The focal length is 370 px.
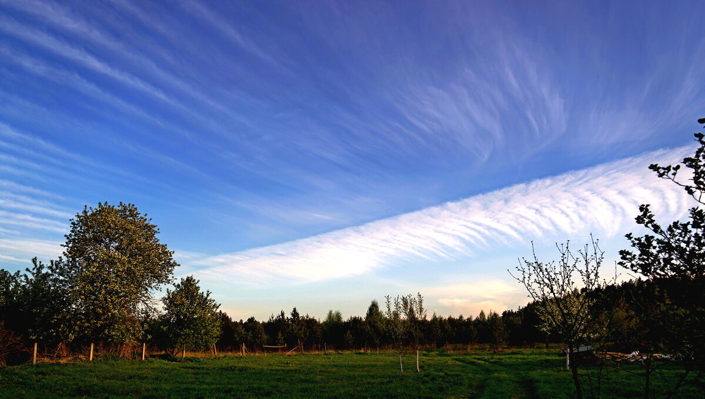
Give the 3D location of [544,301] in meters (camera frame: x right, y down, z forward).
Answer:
(4.04, 2.15, 7.68)

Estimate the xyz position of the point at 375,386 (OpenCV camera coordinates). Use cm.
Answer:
(132, 1066, 2081)

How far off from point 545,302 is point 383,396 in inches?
517

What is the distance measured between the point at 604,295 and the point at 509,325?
250ft

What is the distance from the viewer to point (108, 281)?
104ft

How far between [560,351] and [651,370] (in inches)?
1994

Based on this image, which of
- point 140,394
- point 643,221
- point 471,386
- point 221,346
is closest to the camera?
point 643,221

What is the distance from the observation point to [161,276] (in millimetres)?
36281

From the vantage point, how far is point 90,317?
31.0 metres

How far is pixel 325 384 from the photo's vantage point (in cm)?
2172

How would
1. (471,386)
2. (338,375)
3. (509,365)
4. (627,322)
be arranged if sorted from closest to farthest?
(627,322)
(471,386)
(338,375)
(509,365)

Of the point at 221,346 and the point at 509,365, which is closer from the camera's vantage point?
the point at 509,365

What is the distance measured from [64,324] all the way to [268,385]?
20889 mm

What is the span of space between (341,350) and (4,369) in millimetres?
46674

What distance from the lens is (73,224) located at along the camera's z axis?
3228 centimetres

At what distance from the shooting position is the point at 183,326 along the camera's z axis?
4188 cm

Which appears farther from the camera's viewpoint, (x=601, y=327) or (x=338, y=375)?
(x=338, y=375)

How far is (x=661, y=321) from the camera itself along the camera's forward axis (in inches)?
201

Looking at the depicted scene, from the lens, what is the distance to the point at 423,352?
56.0 meters

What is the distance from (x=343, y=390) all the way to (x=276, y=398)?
3754mm

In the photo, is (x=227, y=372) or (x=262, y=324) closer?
(x=227, y=372)

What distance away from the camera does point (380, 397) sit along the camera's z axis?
17906 millimetres

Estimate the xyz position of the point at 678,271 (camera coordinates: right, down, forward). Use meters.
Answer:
(4.42, 0.97, 4.95)
